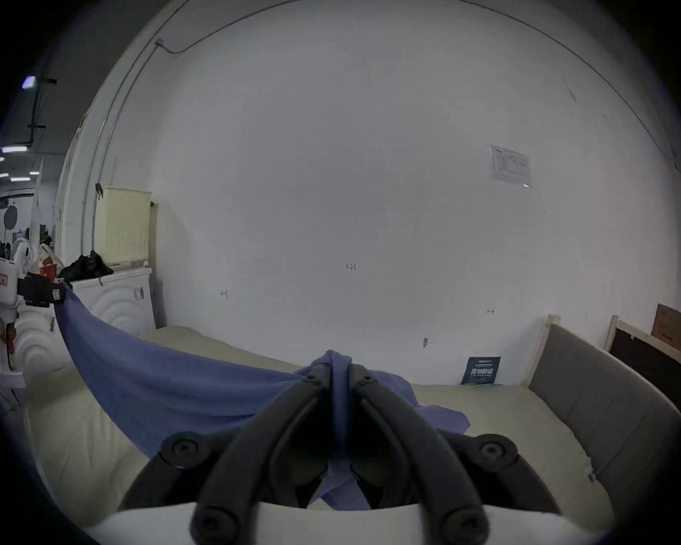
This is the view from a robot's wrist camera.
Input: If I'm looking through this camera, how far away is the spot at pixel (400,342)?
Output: Approx. 80.7 cm
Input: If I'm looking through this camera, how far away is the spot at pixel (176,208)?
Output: Approx. 98.5 cm
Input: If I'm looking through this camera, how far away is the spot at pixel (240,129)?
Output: Approx. 83.5 cm
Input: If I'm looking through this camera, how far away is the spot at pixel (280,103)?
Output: Approx. 77.7 cm
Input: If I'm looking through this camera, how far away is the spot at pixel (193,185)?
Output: Approx. 93.5 cm
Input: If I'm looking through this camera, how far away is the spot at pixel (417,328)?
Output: Approx. 78.8 cm
